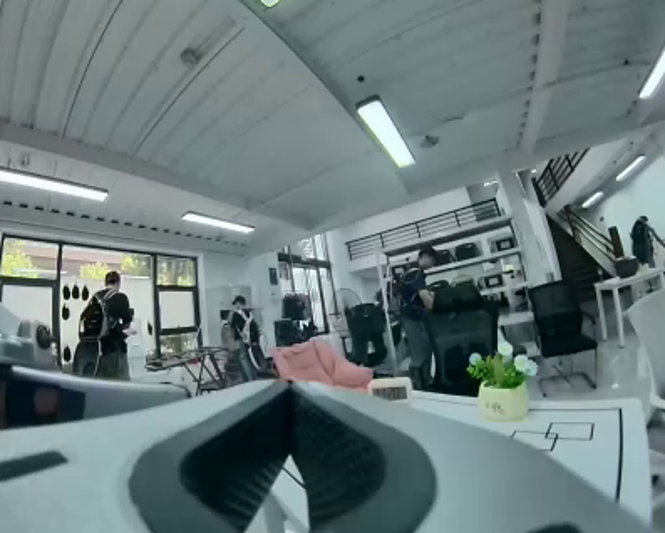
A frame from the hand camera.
### Is the spot at (176, 300) farther from the camera than the spot at (426, 138), or is it the other way around? Tell me briefly.
The spot at (176, 300).

### The spot at (417, 170) or the spot at (317, 284): which one is farther away from the camera? Tell me briefly.
The spot at (317, 284), I'd say.

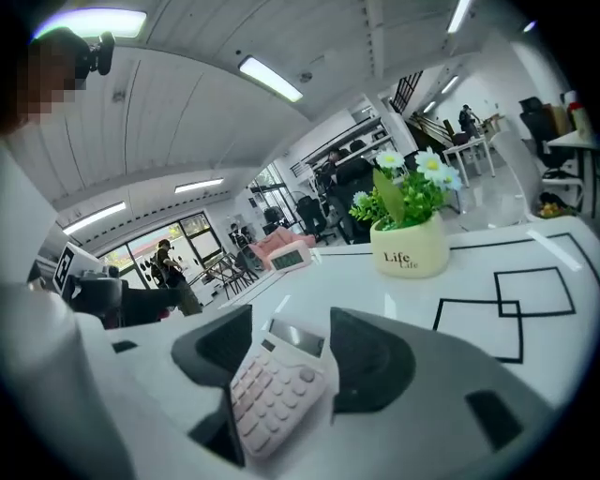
### Is the spot at (333, 132) farther from the camera than the spot at (395, 192), or is it the other way around? Tell me briefly.
The spot at (333, 132).

### The spot at (329, 182) or the spot at (197, 266): which one is farther away from the camera? Tell me briefly.
The spot at (197, 266), I'd say.

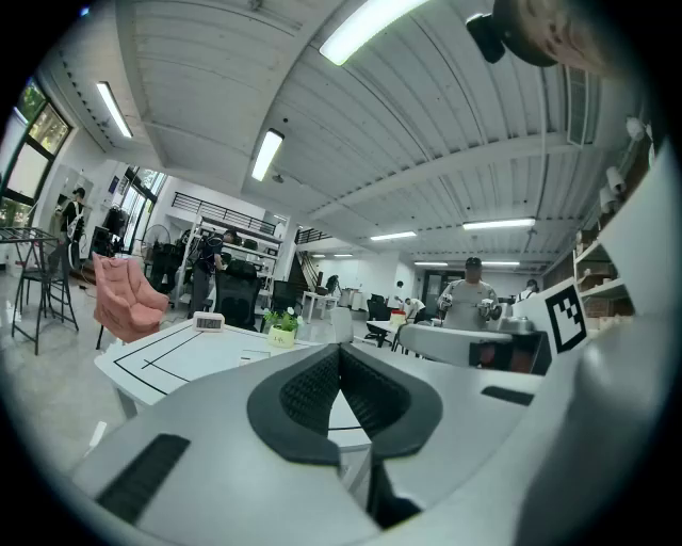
### Is the spot at (378, 173) farther from the camera than the spot at (331, 237), or is it the other way around? Tell me briefly.
The spot at (331, 237).

### The spot at (321, 135) or the spot at (368, 269): which one is farther away from the camera? Tell me briefly.
The spot at (368, 269), I'd say.

